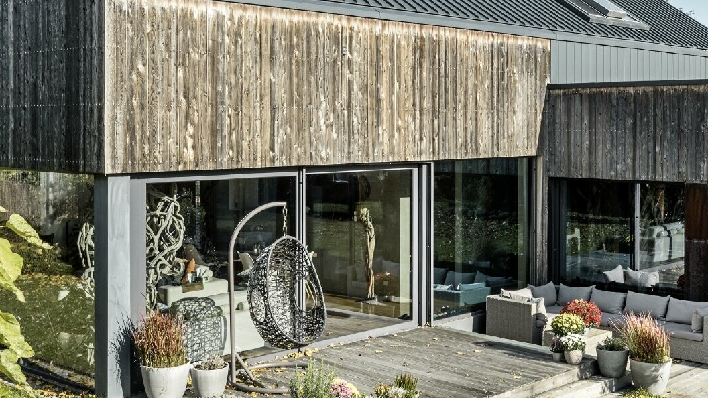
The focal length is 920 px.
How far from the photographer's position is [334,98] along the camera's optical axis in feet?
38.4

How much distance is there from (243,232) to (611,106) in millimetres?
5961

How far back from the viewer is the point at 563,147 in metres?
14.2

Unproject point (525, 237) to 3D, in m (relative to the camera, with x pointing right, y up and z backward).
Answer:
(2.73, -0.61, -14.51)

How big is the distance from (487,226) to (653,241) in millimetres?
2486

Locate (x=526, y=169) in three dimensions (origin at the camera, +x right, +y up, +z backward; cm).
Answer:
(275, 46, -1447)

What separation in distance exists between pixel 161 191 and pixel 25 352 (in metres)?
8.23

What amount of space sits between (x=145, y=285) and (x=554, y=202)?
22.7ft

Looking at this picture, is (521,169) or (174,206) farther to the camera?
(521,169)

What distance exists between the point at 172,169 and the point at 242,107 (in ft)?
3.74

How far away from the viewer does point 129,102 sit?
32.5 feet

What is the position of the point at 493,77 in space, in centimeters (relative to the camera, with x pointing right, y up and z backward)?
(210, 183, -1370)

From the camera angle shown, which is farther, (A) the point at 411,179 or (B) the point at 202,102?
(A) the point at 411,179

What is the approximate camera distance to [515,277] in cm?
1445

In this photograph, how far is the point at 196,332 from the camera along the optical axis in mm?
10621

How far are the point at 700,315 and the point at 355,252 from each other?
471 centimetres

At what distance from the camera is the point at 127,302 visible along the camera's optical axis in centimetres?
1021

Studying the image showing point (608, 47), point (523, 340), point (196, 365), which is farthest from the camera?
point (608, 47)

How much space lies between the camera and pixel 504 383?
1040 cm

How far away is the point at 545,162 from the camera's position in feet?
47.5

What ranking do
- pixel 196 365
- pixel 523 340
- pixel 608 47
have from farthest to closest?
1. pixel 608 47
2. pixel 523 340
3. pixel 196 365

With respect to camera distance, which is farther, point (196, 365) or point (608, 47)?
point (608, 47)

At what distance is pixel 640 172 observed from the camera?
13.3 m
